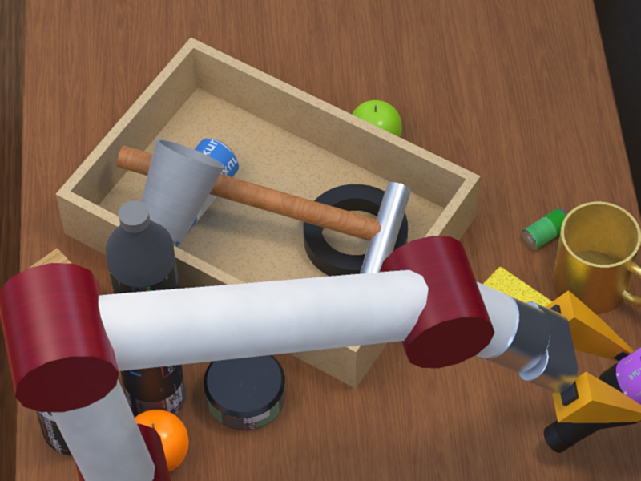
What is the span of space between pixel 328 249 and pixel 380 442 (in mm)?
229

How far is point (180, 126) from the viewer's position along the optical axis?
2089 millimetres

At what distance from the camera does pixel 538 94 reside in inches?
83.18

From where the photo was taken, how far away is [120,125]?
199.9 cm

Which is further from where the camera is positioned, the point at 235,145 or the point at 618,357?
the point at 235,145

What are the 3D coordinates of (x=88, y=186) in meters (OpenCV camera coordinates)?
(-0.256, -0.060, 1.983)

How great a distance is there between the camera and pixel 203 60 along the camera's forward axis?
6.788 ft

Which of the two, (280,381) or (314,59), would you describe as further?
(314,59)

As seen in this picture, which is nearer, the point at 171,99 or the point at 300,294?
the point at 300,294

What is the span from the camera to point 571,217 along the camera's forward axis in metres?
1.910

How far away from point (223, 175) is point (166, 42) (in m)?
0.280

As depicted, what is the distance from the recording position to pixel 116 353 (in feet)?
4.674

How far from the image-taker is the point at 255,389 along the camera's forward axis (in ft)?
6.081

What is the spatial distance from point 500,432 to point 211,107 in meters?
0.532

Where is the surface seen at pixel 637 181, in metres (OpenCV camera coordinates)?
(0.468, -0.087, 2.660)

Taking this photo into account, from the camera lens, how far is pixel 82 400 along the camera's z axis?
4.689 ft

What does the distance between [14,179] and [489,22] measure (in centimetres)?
109.3
